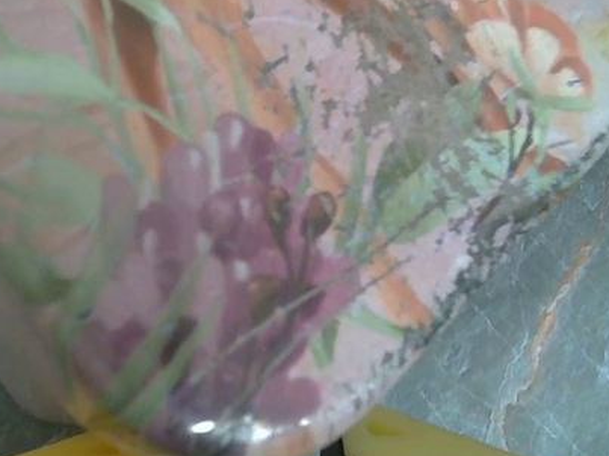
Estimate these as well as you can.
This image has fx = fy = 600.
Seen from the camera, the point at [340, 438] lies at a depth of 7.4 centimeters.
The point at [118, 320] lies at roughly 5.9 centimeters from the camera.
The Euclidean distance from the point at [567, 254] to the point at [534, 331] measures 3.2 centimeters.
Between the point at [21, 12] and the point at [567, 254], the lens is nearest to the point at [21, 12].
